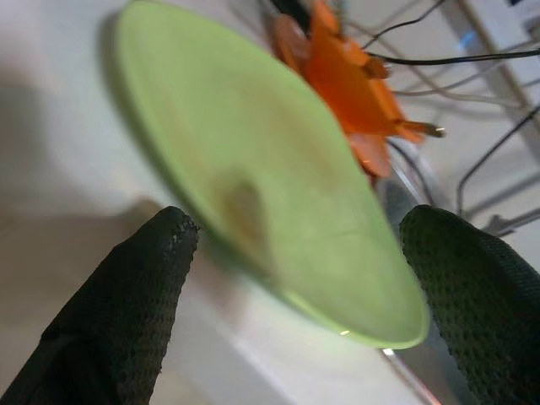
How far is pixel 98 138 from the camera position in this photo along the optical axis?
12.8 cm

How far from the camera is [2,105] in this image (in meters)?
0.11

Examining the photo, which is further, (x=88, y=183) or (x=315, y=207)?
(x=315, y=207)

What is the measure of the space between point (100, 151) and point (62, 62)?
44 millimetres

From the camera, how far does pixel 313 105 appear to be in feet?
1.04

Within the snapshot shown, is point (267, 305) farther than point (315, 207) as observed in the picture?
No

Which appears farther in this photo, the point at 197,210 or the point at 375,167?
the point at 375,167

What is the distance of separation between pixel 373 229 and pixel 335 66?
168 mm

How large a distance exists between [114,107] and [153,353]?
10.5cm

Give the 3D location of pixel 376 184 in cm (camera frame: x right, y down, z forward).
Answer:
(12.8, -2.4, 41.3)

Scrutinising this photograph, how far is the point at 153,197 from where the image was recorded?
130mm

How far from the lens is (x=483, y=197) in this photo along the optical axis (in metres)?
0.63

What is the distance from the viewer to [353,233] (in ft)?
0.80

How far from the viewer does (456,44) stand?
0.52 m

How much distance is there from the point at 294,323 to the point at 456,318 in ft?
0.32

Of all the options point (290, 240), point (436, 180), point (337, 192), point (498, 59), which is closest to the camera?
point (290, 240)

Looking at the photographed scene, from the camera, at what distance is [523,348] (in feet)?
0.19

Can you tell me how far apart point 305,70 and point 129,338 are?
358 millimetres

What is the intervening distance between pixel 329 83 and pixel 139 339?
33.7cm

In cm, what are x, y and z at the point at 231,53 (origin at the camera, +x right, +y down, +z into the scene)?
(-2.8, -10.5, 23.7)

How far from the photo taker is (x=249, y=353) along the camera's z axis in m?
0.14

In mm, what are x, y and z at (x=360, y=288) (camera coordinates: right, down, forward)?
(54, 51, 204)

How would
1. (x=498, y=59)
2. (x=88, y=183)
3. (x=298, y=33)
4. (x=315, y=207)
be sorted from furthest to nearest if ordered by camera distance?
(x=498, y=59)
(x=298, y=33)
(x=315, y=207)
(x=88, y=183)
